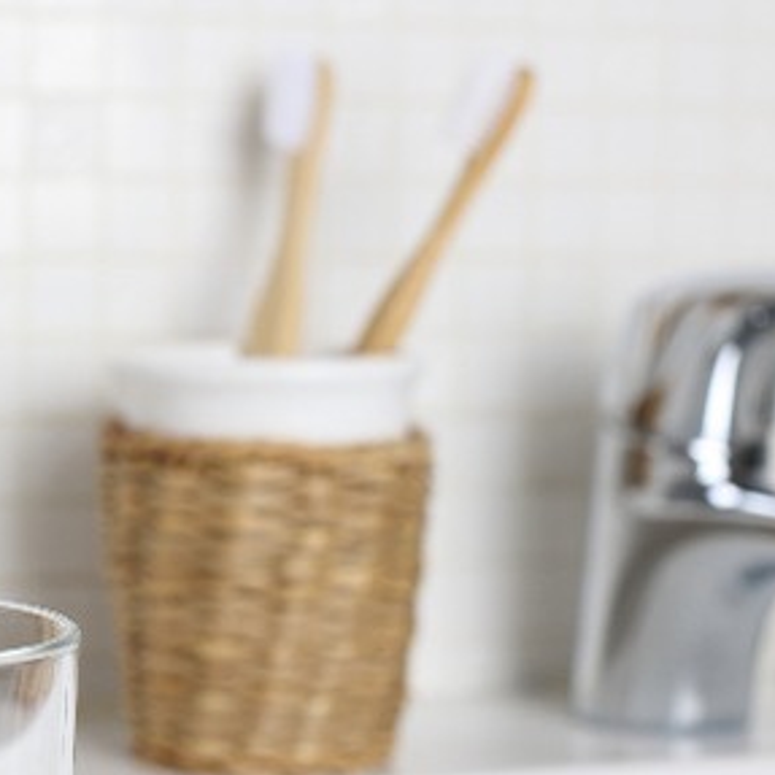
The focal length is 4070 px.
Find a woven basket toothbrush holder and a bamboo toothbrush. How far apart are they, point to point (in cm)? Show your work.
Woven basket toothbrush holder: at (263, 557), depth ≈ 115.4 cm
Bamboo toothbrush: at (303, 190), depth ≈ 121.4 cm
Difference across the image ≈ 11.1 cm
Depth difference = 121.4 − 115.4 = 6.0 cm
Straight-line distance = √(difference across the image² + depth difference²) = √(11.1² + 6.0²) = 12.6 cm
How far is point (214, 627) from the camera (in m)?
1.164
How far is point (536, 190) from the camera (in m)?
1.304
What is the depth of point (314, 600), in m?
1.157
